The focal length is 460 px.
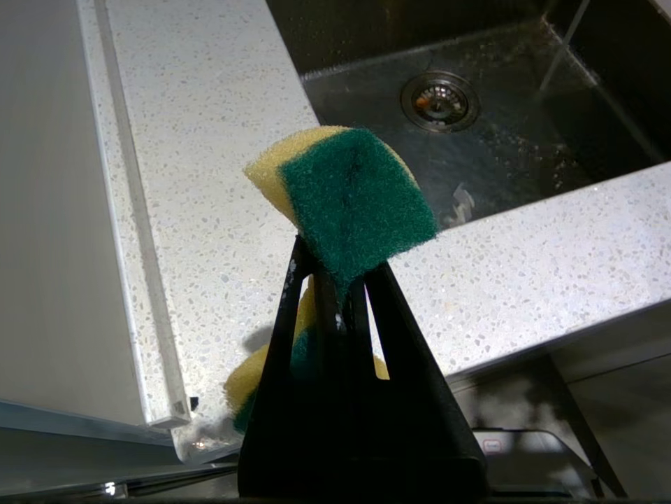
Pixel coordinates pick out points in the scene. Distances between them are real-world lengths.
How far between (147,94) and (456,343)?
26.1cm

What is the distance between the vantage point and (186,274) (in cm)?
25.6

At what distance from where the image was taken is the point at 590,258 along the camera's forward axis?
0.292 meters

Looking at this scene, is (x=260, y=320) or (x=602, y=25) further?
(x=602, y=25)

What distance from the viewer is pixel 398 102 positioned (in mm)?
592

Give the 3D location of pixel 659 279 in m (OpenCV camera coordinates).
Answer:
(0.194, 0.017, 0.293)

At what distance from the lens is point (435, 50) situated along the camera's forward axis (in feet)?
2.099

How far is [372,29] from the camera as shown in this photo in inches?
23.16

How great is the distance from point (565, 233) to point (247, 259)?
0.644 ft

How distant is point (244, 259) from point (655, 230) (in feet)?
0.851

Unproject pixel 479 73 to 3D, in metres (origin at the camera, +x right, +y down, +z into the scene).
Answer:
(0.189, -0.236, 0.629)

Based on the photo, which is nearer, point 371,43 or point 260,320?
point 260,320

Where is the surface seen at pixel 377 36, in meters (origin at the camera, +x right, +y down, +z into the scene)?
(0.052, -0.276, 0.597)

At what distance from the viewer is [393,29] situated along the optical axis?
59.8 cm

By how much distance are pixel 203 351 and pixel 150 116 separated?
171mm

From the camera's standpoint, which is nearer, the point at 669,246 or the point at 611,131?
the point at 669,246

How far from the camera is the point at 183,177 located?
0.932ft

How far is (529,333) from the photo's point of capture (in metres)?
0.261

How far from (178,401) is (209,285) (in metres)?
0.064

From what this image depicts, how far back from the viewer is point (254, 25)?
34.7 cm

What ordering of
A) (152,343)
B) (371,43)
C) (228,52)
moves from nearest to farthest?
1. (152,343)
2. (228,52)
3. (371,43)

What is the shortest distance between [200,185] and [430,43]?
48.0cm

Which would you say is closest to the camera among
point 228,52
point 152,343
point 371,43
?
point 152,343
